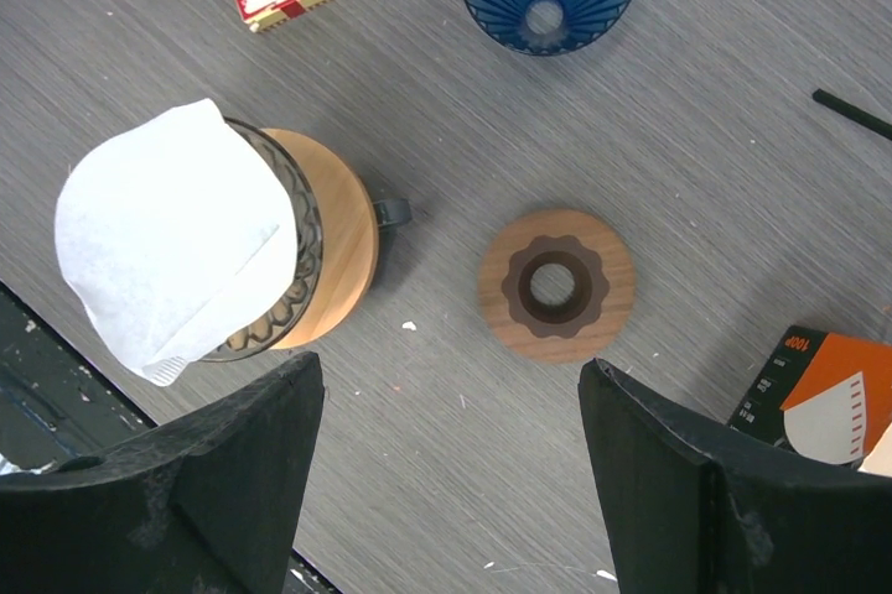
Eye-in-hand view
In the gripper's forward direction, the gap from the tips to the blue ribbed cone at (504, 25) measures 22.7 centimeters.
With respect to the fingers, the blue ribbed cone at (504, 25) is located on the right.
